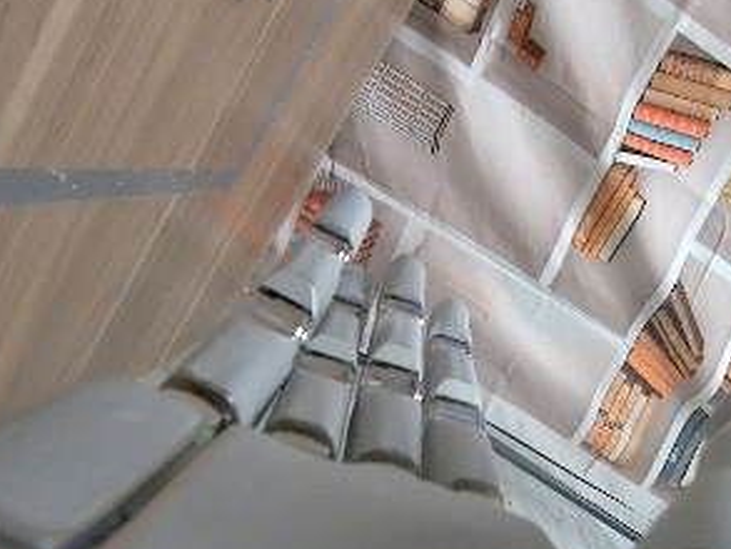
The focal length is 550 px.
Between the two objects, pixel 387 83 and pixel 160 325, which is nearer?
pixel 160 325

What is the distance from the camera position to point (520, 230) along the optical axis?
2.455ft

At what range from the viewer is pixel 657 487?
79.0cm

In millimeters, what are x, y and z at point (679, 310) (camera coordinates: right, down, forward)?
(443, 46, 714)

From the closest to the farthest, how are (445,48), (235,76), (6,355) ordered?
(6,355)
(235,76)
(445,48)

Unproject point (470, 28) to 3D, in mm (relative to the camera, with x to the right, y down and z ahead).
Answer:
(136, -280, 708)

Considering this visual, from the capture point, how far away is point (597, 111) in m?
0.690

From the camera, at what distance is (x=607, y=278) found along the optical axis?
741 millimetres

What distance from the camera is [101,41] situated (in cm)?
26.7

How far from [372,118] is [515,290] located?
0.288 meters

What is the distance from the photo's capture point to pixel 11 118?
0.248 m

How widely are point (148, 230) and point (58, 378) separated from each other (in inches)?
4.60

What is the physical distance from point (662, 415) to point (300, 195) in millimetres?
606

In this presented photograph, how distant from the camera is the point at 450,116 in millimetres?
733

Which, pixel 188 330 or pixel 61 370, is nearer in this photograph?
pixel 61 370

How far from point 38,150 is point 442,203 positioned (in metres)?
0.547

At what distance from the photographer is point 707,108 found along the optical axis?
2.192 ft

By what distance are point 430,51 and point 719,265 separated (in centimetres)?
47.3

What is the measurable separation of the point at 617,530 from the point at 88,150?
863 millimetres

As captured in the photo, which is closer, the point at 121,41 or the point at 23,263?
the point at 121,41

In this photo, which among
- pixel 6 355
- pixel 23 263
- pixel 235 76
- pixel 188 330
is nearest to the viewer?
pixel 23 263

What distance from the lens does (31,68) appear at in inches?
9.56

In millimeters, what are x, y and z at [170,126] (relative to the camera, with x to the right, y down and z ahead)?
(-109, -78, 359)
